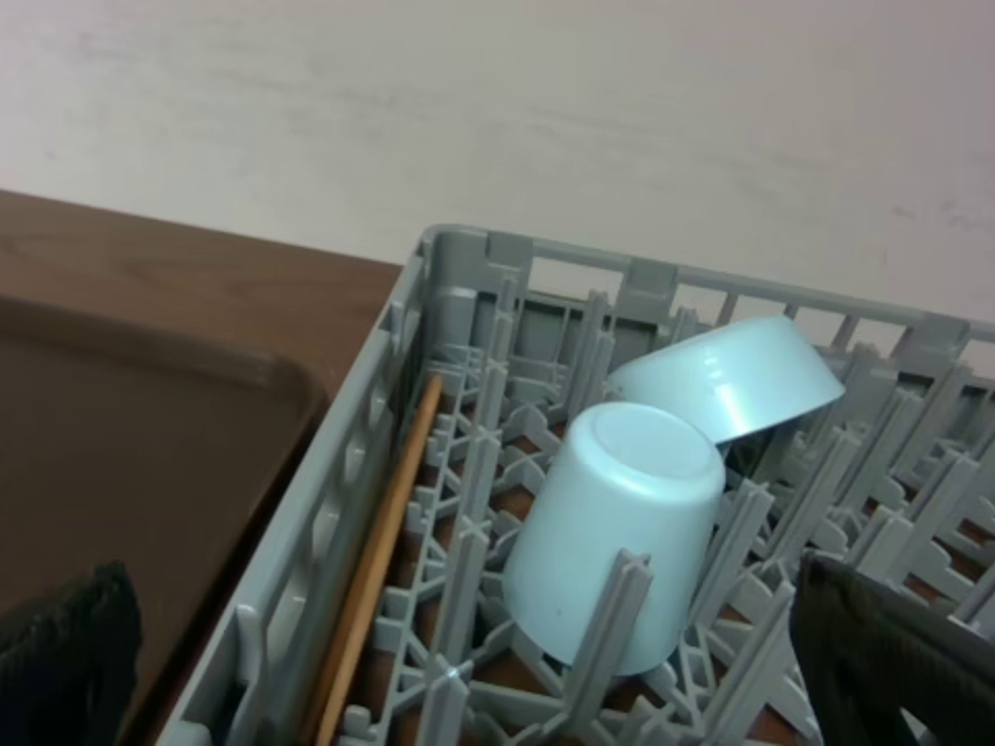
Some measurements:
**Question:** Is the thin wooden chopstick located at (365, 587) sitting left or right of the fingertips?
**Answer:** left

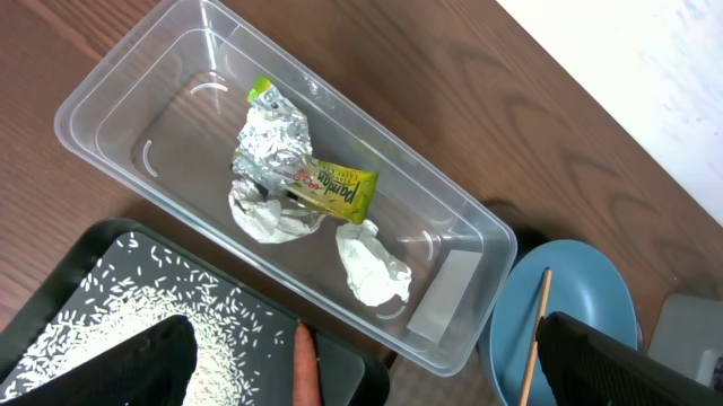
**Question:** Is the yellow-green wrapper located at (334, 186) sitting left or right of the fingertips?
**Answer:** left

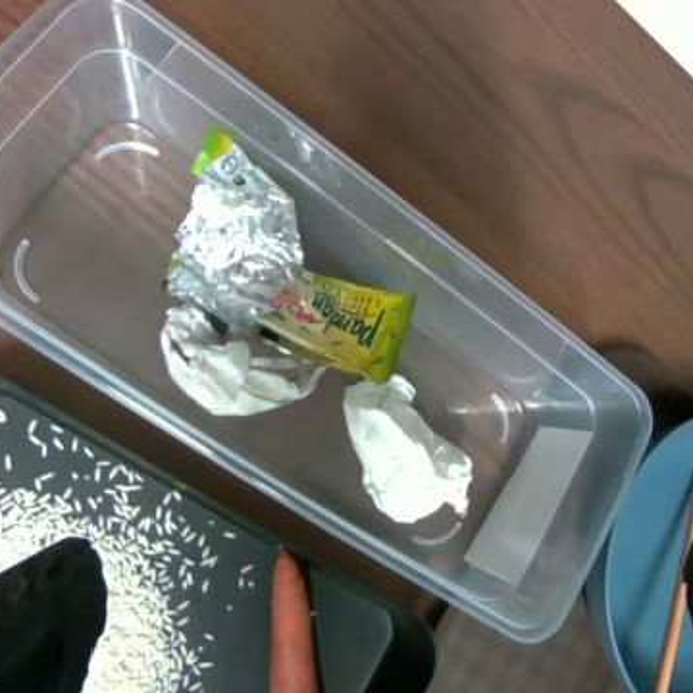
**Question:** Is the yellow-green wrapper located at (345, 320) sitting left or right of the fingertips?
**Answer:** left

